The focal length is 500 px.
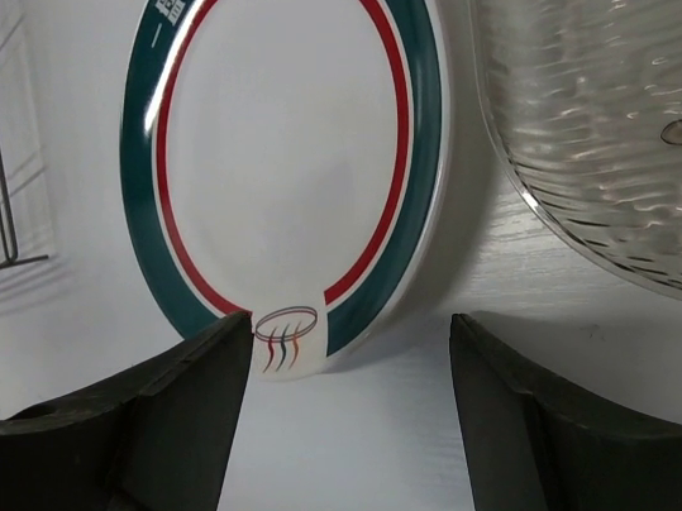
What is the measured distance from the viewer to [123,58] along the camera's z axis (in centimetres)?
27.4

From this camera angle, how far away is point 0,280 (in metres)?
0.44

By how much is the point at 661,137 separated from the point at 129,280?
264 mm

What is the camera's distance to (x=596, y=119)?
11.9 centimetres

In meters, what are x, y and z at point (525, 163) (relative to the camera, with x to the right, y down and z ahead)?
(0.049, -0.024, 0.130)

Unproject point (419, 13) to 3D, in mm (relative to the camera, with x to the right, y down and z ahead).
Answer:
(21, -66, 134)

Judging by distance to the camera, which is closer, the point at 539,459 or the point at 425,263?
the point at 539,459

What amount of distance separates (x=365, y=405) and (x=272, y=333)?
0.05m

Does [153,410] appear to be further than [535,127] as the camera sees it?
No

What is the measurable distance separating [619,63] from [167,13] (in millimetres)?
185

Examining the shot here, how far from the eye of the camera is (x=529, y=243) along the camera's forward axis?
133 millimetres

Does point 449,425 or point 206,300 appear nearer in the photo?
point 449,425

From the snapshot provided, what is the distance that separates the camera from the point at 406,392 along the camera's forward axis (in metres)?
0.16

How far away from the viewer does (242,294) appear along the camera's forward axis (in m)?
0.21

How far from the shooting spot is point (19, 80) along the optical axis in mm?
375

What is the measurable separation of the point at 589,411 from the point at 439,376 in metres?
0.08

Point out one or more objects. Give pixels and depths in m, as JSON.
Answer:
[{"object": "teal-rimmed plate", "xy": [295, 152], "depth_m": 0.190}]

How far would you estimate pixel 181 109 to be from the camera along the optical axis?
0.24 m
